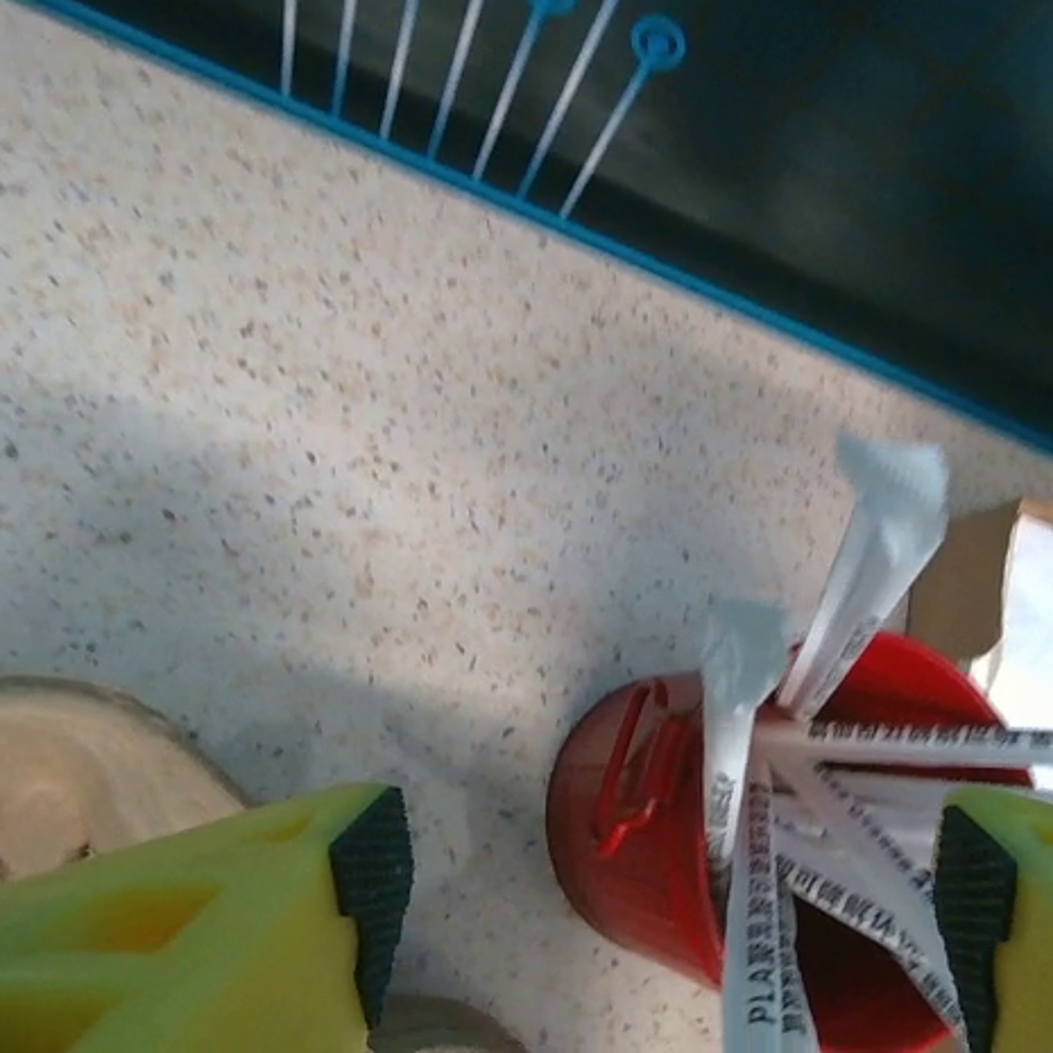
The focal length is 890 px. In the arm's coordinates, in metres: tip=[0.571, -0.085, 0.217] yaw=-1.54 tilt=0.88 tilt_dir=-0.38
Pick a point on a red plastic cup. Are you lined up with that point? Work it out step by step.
Red plastic cup: pixel (626, 802)
Spot straight below the gripper: (383, 806)
Error right in the image ≈ 0.044 m
Error up in the image ≈ 0.003 m
Image right, in the arm's axes = (cos(yaw), sin(yaw)) = (cos(-1.54), sin(-1.54)) = (0.031, -1.000)
Image up, in the arm's axes = (-sin(yaw), cos(yaw)) = (1.000, 0.031)
Move = error right · image right + error up · image up = 0.044 · (0.031, -1.000) + 0.003 · (1.000, 0.031) = (0.004, -0.044) m
Target = tip + move = (0.571, -0.085) + (0.004, -0.044) = (0.575, -0.129) m
Distance to move = √(0.004² + (-0.044)²) = 0.044 m
Lined up (within 0.02 m)? 0.044 ≥ 0.02, so no
